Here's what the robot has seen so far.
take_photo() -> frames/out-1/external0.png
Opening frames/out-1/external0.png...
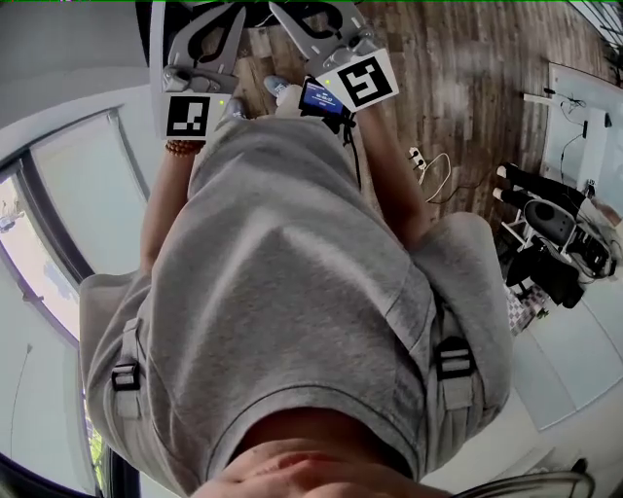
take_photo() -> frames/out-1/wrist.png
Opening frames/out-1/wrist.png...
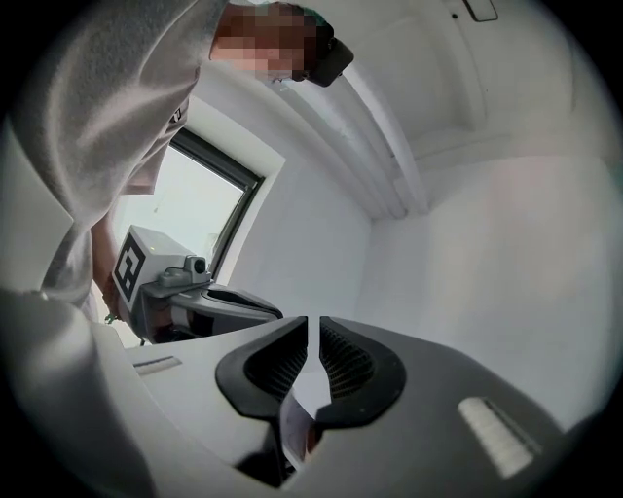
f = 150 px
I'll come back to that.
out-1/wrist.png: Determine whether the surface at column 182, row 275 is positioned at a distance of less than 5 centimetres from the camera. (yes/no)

No

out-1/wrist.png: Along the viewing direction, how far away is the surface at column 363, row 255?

126.6 centimetres

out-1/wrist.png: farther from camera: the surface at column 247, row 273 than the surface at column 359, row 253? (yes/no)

No

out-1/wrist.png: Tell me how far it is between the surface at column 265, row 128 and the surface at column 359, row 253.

111.6 centimetres

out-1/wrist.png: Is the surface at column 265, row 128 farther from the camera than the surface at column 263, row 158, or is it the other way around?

The surface at column 263, row 158

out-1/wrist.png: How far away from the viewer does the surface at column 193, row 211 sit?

77.1 centimetres

